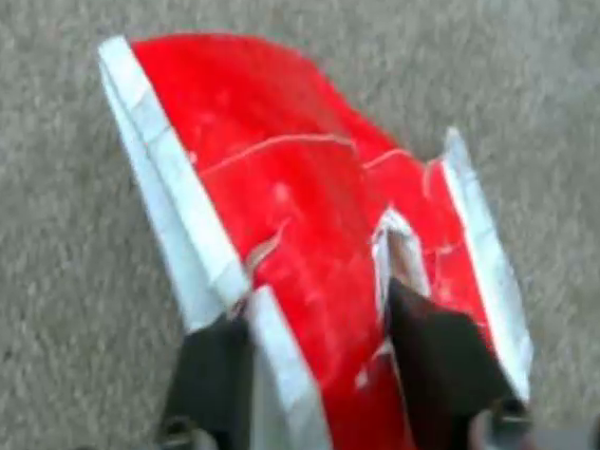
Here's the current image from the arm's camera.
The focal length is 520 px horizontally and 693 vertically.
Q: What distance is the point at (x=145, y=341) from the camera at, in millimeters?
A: 135mm
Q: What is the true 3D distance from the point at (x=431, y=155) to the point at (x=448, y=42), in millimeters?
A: 36mm
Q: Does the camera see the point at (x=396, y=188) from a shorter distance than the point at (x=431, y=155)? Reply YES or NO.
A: YES
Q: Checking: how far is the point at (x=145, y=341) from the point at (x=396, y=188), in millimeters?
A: 74mm
